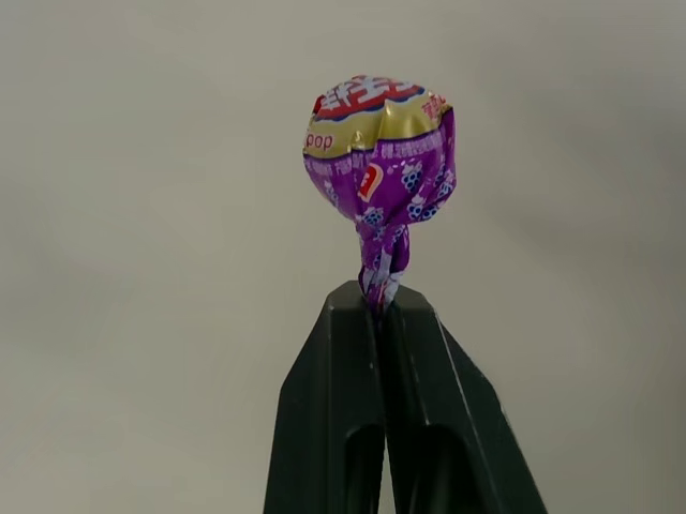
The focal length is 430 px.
Tell me if the purple lollipop at pixel (376, 150) is nearer to the camera than 12 cm. (yes/no)
=> Yes
Given 13 cm, is pixel (477, 380) nearer the camera than that? (yes/no)
=> Yes
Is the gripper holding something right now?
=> Yes, there is an item held between its jaws.
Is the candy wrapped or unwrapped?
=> It is still wrapped.
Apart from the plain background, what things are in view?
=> A lollipop and dark gripper jaws.
What distance separates pixel (312, 127) from the camera?
=> ~8.4 cm
Say whether pixel (378, 406) is located less than 3 cm from the camera that shot this. (yes/no)
=> No
